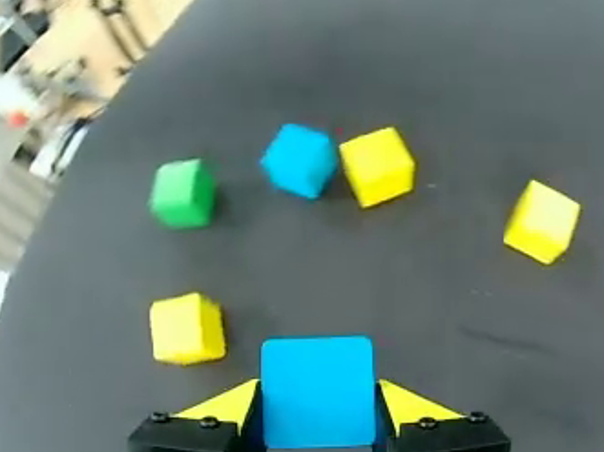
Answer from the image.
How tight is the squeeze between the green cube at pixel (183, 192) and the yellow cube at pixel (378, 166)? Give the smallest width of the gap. About 3.4 inches
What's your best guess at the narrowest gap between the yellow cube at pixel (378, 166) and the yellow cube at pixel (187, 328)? About 3.9 inches
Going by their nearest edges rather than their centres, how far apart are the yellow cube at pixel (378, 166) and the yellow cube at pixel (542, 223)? About 2.4 inches
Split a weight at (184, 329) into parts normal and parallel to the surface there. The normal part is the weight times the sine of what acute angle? About 88°
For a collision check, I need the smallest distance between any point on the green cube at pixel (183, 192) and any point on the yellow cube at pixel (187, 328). About 2.1 inches
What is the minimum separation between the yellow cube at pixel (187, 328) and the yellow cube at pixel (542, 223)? About 6.6 inches
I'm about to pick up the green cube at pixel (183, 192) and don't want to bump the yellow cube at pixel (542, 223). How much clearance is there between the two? About 7.1 inches
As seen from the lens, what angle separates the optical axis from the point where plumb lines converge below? About 27°
